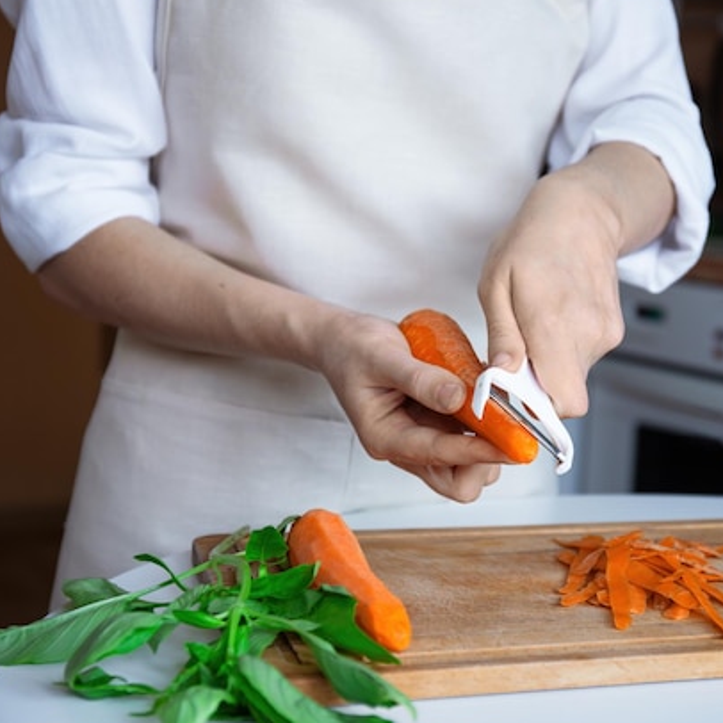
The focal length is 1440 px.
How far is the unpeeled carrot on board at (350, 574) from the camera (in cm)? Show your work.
Edge pixels: (292, 523), (411, 633)
Actual size ≈ 8.9 cm
Size in pixels = √((411 - 292)² + (633 - 523)²) = 162 px
Depth = focal length × actual size / size in pixels = 1440 × 8.9 / 162 = 79.1 cm
